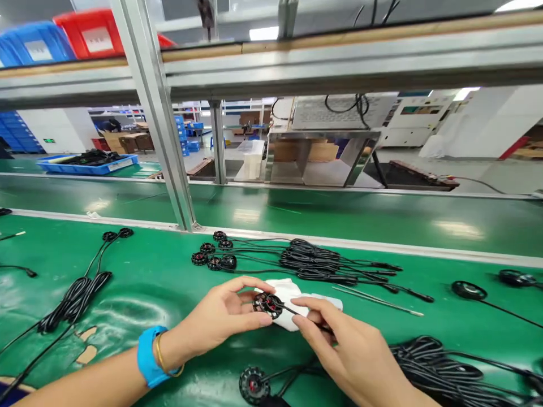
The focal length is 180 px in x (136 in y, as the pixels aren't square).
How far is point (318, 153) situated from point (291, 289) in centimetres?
122.8

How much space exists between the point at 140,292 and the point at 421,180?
146.6cm

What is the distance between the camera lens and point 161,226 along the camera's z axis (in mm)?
506

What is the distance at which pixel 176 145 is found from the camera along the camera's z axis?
33.8 cm

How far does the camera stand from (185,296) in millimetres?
317

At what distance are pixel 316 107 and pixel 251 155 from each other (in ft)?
1.15

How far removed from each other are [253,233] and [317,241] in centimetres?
17.2

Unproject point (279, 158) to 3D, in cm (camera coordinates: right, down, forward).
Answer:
(4.8, -42.4, 131.3)

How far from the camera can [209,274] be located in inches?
14.72

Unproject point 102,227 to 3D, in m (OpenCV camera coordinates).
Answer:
(-0.557, 0.107, 0.475)

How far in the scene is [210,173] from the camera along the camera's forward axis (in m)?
1.34

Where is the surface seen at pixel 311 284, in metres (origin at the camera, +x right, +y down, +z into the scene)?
(0.077, 0.217, 0.394)

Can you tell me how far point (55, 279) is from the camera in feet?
0.95

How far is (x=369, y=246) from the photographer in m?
0.53

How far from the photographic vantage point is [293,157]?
4.424ft

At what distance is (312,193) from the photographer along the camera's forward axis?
86.3 cm
